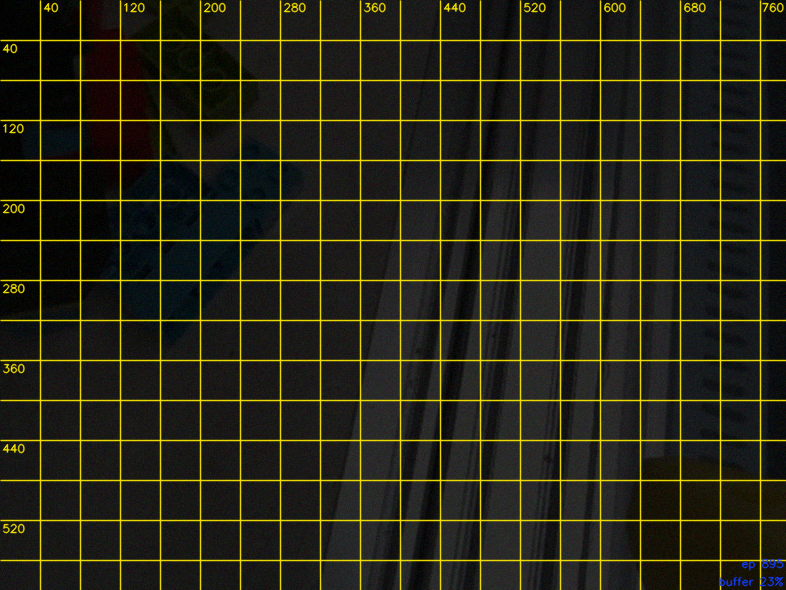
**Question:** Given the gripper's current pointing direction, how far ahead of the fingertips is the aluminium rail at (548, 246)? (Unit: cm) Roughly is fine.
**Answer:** around 23 centimetres

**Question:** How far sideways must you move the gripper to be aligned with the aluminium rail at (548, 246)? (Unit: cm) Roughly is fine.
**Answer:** right 12 centimetres

